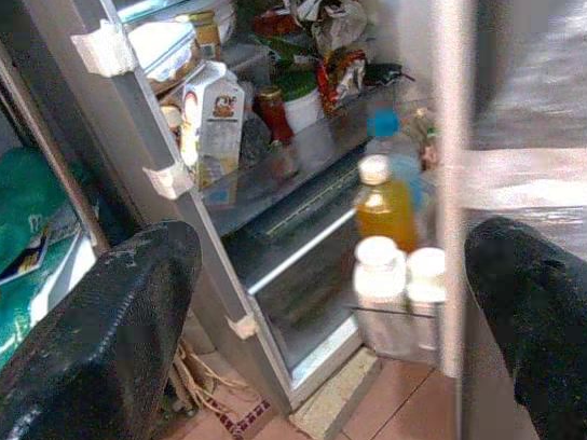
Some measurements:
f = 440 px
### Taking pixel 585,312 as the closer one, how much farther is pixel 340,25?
by 0.710 meters

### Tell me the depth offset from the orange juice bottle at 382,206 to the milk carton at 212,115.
The milk carton at 212,115 is 0.157 meters farther back.

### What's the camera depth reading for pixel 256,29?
I'd estimate 0.841 meters.

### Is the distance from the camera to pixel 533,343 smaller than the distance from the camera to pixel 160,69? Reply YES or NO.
YES

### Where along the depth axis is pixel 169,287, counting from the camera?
Looks like 0.083 meters.

